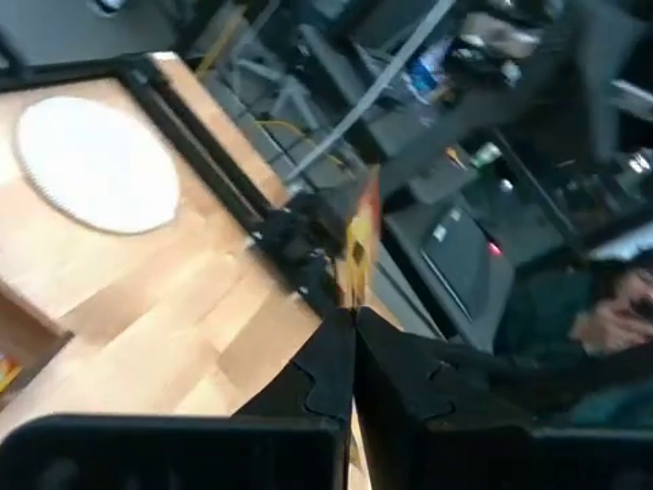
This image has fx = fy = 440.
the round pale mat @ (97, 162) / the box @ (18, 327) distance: 23.7 centimetres
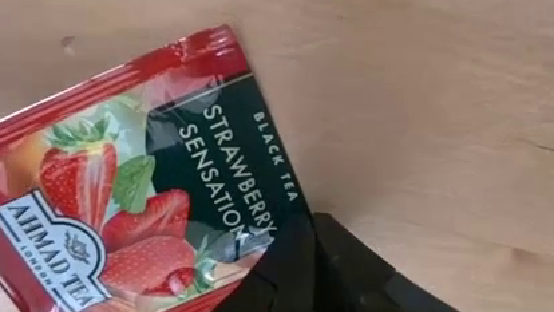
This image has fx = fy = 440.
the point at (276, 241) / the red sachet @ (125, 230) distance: 3.8 centimetres
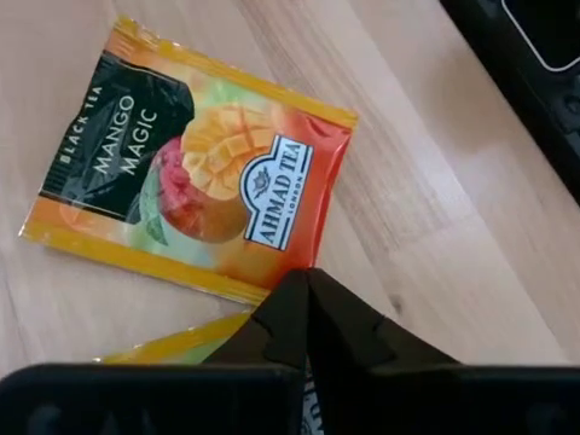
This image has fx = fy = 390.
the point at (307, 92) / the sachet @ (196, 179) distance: 5.3 centimetres
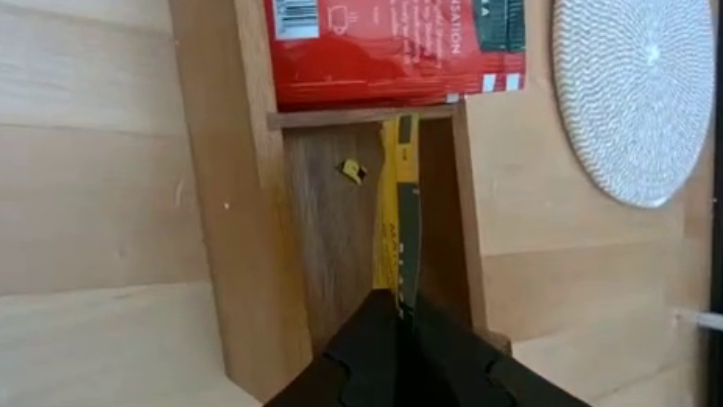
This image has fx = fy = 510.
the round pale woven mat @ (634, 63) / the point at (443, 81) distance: 23.2 centimetres
